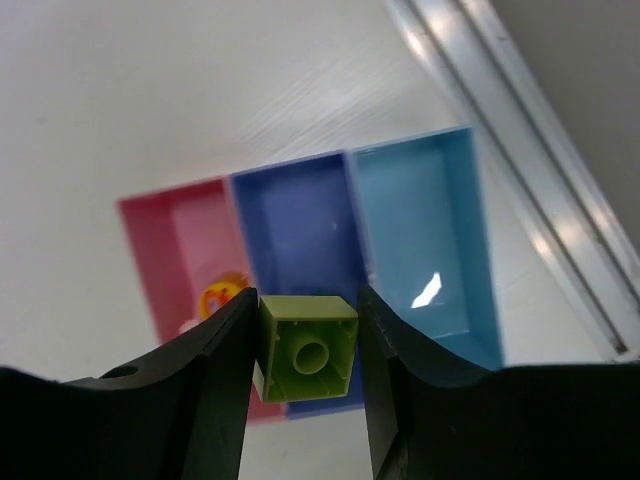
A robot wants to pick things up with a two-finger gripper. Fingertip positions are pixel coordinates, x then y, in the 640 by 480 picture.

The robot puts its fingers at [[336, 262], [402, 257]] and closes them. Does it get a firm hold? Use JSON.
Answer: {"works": true}

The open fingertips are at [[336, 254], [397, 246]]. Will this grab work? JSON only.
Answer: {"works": true}

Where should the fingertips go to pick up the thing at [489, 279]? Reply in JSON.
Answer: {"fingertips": [[349, 271], [390, 272]]}

